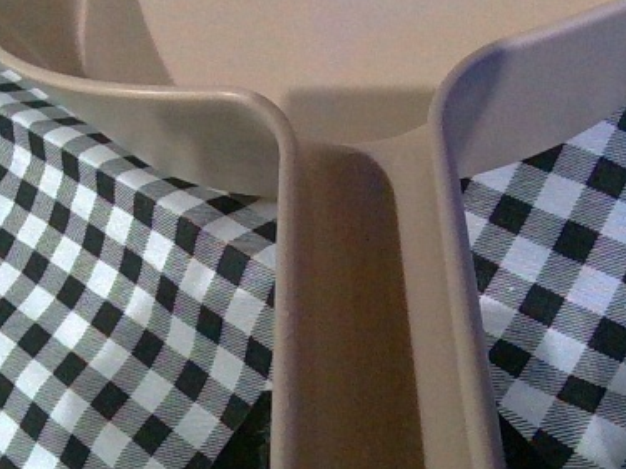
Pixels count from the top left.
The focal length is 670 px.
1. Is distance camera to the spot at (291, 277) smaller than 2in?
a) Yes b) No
b
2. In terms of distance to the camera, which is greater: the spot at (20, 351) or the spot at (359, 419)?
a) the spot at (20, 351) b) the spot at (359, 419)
a
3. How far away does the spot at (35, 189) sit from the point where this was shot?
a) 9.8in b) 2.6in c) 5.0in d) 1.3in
a
